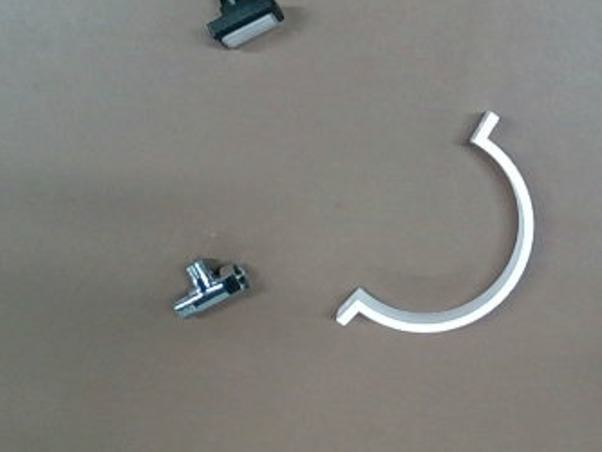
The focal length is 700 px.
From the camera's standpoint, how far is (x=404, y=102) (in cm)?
52.1

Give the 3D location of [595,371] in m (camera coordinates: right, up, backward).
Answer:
(0.234, -0.115, -0.537)

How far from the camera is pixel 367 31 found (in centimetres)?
51.5

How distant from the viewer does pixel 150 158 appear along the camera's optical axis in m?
0.551

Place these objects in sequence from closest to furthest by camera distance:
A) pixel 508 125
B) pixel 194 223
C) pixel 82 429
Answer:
pixel 508 125 < pixel 194 223 < pixel 82 429

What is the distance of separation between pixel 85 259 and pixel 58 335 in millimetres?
68

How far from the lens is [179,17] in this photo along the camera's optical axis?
53.0 centimetres

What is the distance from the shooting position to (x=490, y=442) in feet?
1.828

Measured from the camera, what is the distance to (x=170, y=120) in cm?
54.4

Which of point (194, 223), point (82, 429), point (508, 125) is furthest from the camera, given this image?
point (82, 429)

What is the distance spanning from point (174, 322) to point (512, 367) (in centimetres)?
27.1

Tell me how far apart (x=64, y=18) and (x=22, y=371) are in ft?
0.931

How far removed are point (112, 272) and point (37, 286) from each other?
0.064m

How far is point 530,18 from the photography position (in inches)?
19.67

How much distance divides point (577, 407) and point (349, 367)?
18.5cm

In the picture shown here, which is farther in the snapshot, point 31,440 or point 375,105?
point 31,440

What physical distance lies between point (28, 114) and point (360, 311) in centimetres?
29.7

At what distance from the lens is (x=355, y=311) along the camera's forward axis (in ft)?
1.751

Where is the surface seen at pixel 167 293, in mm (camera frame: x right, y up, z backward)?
(-105, -54, -568)

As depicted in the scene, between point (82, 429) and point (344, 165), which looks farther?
point (82, 429)

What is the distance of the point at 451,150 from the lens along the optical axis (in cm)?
52.2

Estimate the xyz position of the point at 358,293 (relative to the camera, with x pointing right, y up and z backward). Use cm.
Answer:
(4.6, -5.2, -54.1)

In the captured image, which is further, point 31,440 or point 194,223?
point 31,440
